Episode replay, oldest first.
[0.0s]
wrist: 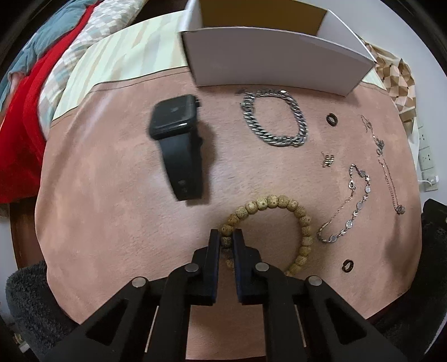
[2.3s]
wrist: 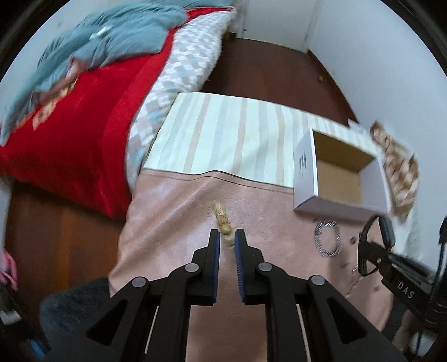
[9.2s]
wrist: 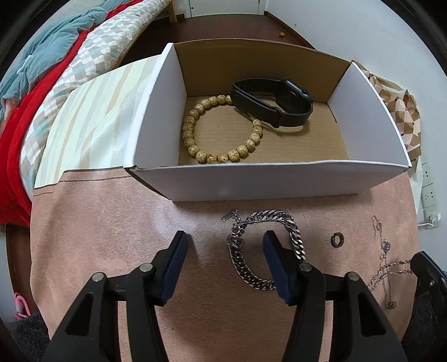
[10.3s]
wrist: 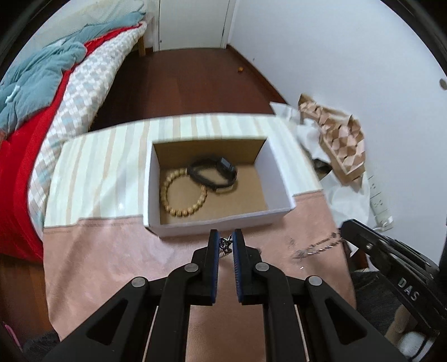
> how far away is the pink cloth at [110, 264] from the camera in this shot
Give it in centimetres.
19.1 cm
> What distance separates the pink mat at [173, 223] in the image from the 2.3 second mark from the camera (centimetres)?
22.8 cm
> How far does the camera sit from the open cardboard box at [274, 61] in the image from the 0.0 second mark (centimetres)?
12.2 cm
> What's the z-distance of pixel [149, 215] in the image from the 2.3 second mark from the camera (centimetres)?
23.7 cm
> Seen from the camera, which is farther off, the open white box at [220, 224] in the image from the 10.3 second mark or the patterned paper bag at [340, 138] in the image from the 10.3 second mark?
the patterned paper bag
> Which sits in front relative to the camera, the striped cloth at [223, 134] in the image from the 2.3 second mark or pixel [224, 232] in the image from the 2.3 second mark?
pixel [224, 232] in the image from the 2.3 second mark
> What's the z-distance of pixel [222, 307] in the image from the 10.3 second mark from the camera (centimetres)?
19.1 cm
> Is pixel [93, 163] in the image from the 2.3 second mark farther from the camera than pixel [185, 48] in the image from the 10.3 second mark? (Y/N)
N
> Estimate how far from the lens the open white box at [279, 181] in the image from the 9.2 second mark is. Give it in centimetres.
8.7 cm
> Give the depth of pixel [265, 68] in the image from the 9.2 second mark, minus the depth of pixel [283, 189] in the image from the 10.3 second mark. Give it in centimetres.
-9.0 cm
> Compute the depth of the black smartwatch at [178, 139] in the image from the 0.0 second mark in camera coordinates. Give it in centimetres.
9.9 cm
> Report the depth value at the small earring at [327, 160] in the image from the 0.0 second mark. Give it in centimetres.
13.9 cm
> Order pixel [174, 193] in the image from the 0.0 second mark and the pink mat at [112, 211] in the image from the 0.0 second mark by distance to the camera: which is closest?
pixel [174, 193] in the image from the 0.0 second mark
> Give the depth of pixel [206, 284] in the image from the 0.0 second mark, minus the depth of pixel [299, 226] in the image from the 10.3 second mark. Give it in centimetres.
-20.1 cm
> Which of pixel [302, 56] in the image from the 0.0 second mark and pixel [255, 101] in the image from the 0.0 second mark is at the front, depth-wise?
pixel [302, 56] in the image from the 0.0 second mark
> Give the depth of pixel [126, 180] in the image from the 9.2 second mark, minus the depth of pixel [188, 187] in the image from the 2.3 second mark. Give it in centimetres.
-11.7 cm
